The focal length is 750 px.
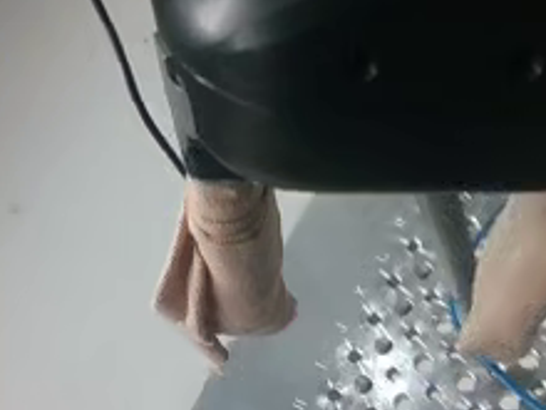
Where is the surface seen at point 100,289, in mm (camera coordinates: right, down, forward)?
(-94, 46, 420)

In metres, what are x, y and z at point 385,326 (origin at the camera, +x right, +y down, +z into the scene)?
(0.051, 0.056, 0.339)

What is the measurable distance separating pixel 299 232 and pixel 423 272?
67 mm

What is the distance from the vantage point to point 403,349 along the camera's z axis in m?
0.331

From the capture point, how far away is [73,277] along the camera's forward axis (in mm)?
430

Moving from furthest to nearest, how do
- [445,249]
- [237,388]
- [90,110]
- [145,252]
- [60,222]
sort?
[90,110] > [60,222] > [145,252] > [237,388] > [445,249]

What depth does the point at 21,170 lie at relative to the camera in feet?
1.583

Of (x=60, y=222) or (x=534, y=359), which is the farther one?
(x=60, y=222)

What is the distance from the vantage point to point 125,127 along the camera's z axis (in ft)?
1.531

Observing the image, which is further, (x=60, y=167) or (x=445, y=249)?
(x=60, y=167)

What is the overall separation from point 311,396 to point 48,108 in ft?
0.883

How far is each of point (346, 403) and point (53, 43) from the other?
0.324 m

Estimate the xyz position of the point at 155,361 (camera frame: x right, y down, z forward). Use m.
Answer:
(-0.060, 0.080, 0.388)

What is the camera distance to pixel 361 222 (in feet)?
1.209

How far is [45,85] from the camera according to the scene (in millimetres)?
507

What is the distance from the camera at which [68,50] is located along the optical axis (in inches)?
20.18

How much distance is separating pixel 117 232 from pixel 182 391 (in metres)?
0.105

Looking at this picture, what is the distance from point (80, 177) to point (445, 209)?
299 mm

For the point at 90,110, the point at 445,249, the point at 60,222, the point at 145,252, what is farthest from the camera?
the point at 90,110

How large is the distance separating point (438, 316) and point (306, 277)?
68 millimetres

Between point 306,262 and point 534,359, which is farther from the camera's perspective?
point 306,262

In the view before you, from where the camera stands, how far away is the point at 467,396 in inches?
12.25

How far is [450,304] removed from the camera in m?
0.333
